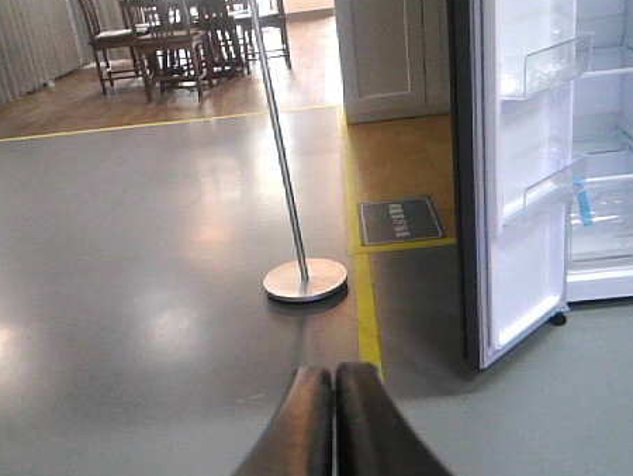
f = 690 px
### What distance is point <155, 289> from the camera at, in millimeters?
Estimated at 2341 millimeters.

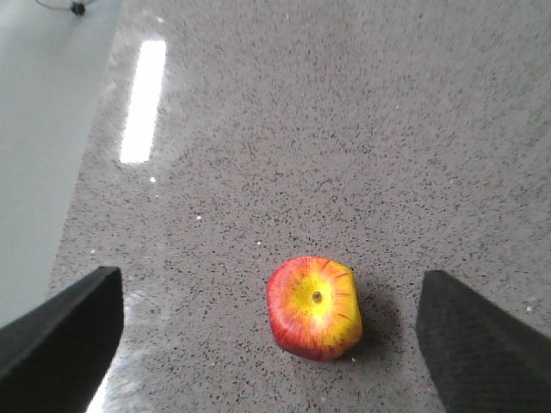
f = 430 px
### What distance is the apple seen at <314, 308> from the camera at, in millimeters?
Estimated at 285 millimeters.

